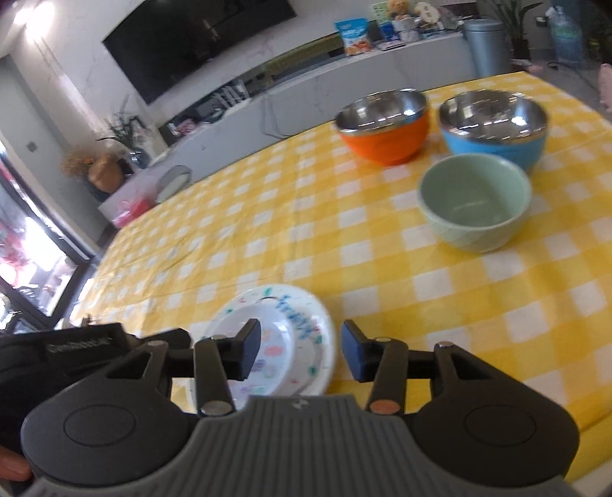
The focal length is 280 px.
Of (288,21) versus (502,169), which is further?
(288,21)

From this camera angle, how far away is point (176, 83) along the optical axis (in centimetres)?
148.2

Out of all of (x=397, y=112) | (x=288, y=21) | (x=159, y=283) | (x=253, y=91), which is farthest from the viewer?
(x=253, y=91)

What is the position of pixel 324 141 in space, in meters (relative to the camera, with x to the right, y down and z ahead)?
(0.038, -0.197, 0.461)

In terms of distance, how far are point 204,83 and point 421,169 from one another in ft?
5.974

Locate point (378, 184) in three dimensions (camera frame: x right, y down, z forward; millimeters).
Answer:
(90, -85, 321)

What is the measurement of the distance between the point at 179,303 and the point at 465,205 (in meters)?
0.346

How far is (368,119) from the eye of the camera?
1.112 feet

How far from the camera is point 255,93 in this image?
1.590m

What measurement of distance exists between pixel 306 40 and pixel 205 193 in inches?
57.00

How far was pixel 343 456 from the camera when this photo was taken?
0.042 metres

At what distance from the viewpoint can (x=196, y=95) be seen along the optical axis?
163.1 cm

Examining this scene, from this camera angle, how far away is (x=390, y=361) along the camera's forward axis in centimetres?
7.8

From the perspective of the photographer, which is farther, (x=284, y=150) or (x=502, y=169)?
(x=284, y=150)

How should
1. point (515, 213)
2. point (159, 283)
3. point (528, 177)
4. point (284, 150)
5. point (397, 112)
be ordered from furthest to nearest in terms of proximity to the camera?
point (284, 150), point (159, 283), point (397, 112), point (528, 177), point (515, 213)

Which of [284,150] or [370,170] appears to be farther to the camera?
[284,150]

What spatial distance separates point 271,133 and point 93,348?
1.698 metres

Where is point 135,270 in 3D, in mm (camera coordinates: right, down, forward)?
(-317, 25, 483)

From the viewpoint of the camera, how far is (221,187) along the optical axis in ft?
1.725

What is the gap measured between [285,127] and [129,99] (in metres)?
1.234

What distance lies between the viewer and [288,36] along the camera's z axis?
1.345 metres

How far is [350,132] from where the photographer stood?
292 millimetres

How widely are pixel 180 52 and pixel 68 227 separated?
1.766m
